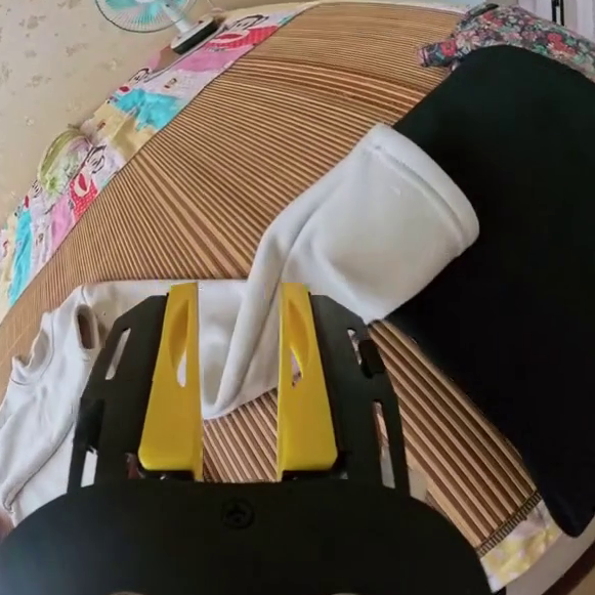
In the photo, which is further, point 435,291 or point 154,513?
point 435,291

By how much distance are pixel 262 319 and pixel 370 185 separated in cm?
11.9

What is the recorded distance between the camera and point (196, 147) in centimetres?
44.9

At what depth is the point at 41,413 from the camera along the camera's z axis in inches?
12.31

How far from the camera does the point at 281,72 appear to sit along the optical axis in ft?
1.469

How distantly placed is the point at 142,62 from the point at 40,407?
4.539 ft

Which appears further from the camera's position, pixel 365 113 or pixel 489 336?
pixel 365 113

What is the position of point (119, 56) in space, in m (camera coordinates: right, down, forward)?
(-0.704, -1.052, 0.803)

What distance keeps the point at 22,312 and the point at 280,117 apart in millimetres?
746

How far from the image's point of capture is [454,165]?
19.8 cm

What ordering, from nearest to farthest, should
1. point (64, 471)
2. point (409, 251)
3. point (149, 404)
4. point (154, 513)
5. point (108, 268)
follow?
point (154, 513) < point (149, 404) < point (409, 251) < point (64, 471) < point (108, 268)

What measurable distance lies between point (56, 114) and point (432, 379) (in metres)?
1.510

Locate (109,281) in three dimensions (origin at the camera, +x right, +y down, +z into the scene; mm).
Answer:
(-304, -26, 398)

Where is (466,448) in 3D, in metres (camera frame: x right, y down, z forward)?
(0.133, 0.111, 0.185)

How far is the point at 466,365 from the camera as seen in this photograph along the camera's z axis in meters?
0.162

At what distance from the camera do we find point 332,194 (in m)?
0.180

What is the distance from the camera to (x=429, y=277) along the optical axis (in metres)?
0.168

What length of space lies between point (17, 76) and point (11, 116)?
0.180 m

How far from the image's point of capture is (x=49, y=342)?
37.2 centimetres

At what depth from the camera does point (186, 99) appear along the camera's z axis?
56.5 cm

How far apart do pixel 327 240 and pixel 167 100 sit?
2.452 feet

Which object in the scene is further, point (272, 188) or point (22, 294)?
point (22, 294)

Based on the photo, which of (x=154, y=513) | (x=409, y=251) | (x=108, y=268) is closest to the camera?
(x=154, y=513)
